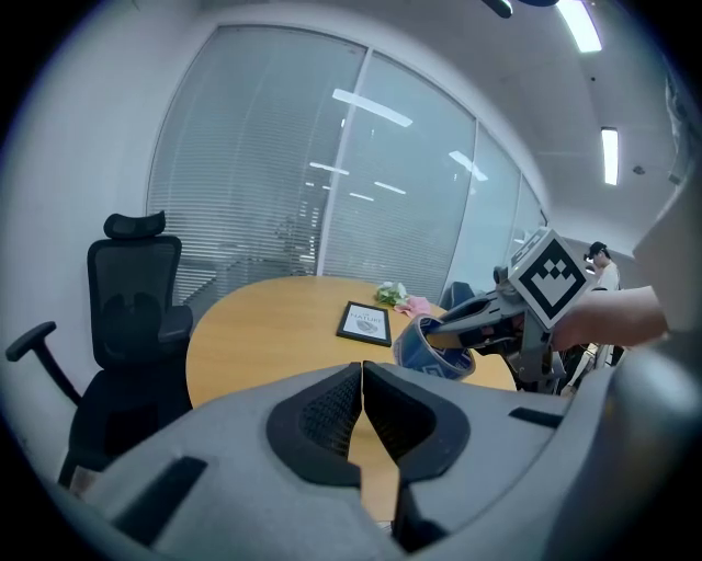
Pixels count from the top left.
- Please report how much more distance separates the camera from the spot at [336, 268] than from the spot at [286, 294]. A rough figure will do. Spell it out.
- thirty-seven centimetres
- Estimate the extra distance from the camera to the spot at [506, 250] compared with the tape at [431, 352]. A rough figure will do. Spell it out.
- one hundred thirty-nine centimetres
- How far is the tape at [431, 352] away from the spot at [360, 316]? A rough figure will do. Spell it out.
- forty centimetres
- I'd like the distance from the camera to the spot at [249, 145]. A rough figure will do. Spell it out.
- sixty centimetres
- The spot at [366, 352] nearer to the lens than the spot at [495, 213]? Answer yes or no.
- yes
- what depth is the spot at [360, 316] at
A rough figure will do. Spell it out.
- fifty-three centimetres
